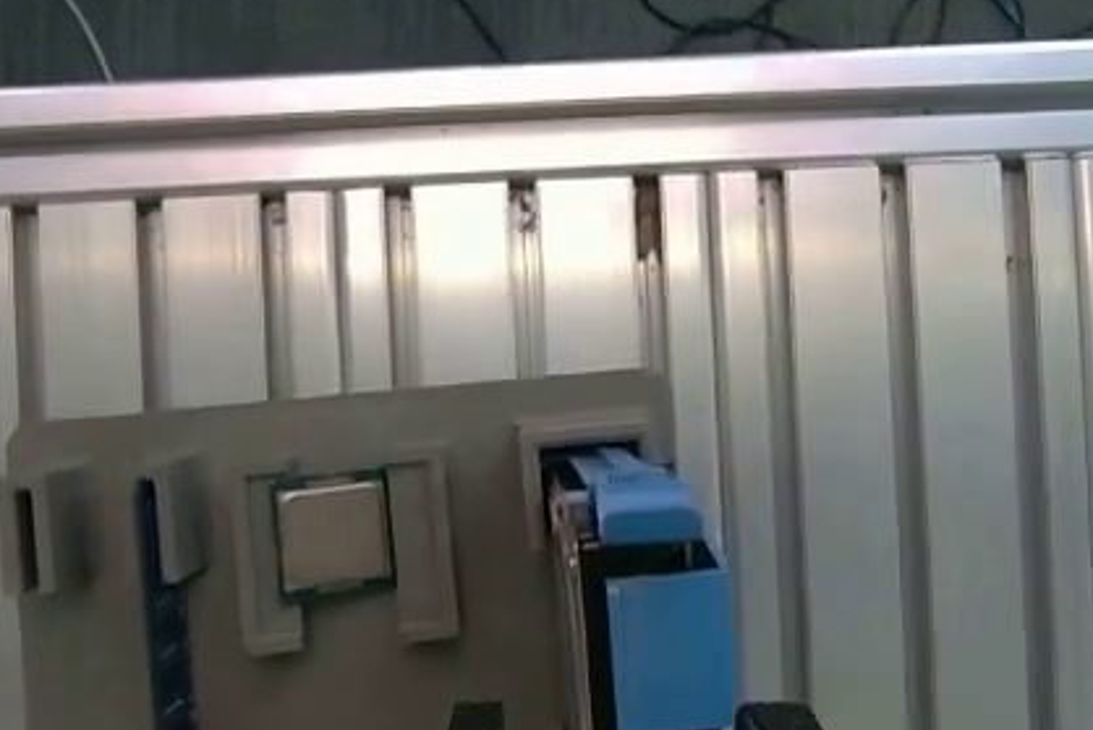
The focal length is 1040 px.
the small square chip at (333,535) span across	3 centimetres
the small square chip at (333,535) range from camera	31 centimetres
